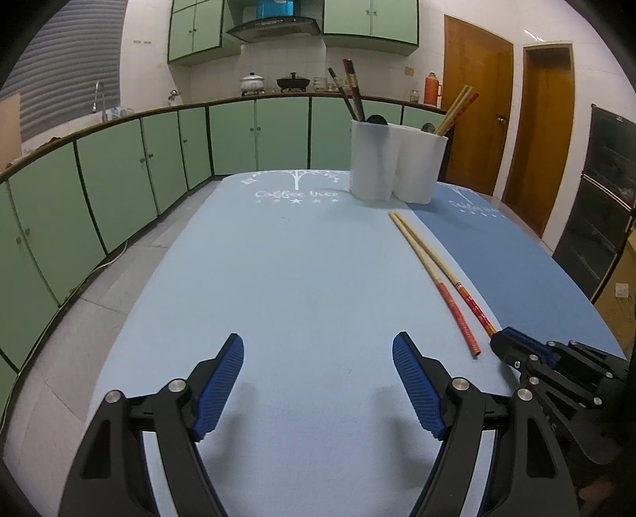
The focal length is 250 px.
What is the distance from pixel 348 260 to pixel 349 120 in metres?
1.87

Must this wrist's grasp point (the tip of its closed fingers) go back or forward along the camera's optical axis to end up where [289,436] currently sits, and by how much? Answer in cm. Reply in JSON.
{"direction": "back", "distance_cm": 2.1}

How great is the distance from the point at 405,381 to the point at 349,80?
1.071 ft

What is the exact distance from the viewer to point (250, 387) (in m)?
0.13

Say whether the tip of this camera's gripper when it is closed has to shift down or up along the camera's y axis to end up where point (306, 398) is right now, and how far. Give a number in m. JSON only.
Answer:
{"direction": "down", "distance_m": 0.040}

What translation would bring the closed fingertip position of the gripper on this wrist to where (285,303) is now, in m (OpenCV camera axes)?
(-0.025, -0.009, 0.059)

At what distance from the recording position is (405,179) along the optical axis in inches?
14.04

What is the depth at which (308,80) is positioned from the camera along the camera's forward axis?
5.539ft

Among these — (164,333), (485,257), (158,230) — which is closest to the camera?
(164,333)

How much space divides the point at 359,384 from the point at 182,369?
116 millimetres

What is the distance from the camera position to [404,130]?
297mm

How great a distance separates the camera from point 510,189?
2.06 meters

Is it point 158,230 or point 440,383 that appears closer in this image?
point 440,383

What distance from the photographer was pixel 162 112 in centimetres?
114.8

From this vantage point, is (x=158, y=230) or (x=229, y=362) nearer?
(x=229, y=362)

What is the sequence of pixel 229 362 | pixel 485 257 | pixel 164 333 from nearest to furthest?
pixel 229 362, pixel 164 333, pixel 485 257

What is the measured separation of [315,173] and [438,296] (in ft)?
1.17

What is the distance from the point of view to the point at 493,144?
1.93 meters

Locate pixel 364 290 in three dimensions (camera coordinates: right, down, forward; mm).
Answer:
(40, 17, 205)

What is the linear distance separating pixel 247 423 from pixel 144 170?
5.363ft

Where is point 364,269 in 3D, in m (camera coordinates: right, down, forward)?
(0.044, 0.000, 0.227)

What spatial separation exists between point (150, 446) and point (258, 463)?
6.8 cm

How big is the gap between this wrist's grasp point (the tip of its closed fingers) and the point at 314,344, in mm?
33

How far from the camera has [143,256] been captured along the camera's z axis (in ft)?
3.63

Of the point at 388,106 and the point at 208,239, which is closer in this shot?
the point at 208,239

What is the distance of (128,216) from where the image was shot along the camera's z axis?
3.654 ft

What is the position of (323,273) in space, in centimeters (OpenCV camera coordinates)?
(0.5, 0.3, 22.1)
